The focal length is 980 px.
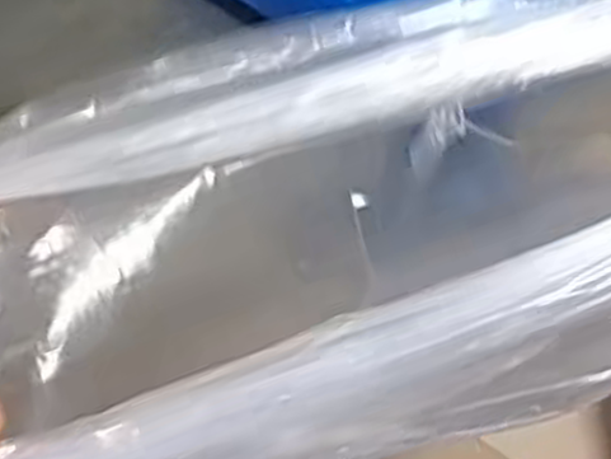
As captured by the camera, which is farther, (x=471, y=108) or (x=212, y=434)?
(x=471, y=108)

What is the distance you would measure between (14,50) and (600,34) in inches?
25.82

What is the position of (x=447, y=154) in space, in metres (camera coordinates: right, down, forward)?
(0.077, -0.040, 0.520)

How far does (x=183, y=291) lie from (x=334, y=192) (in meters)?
0.096

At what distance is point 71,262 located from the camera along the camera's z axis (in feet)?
1.694

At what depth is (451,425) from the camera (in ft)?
1.216

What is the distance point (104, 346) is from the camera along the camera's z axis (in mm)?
518

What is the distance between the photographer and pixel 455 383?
370 mm

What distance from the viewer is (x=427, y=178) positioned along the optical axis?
52.0 cm

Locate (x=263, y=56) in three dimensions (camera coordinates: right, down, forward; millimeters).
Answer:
(-18, -75, 423)

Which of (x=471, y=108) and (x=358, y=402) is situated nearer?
(x=358, y=402)

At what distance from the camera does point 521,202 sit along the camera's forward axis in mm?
527

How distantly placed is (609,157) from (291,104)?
0.666 feet

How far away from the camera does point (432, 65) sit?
39.2cm

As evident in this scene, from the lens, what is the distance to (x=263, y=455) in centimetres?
38.5

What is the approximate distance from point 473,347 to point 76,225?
0.235 meters

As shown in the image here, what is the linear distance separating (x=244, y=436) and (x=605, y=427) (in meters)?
1.157

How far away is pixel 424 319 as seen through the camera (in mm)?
373

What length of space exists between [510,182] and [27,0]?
0.561 m

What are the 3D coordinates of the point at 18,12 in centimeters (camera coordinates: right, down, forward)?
(-25.6, -19.7, 90.6)
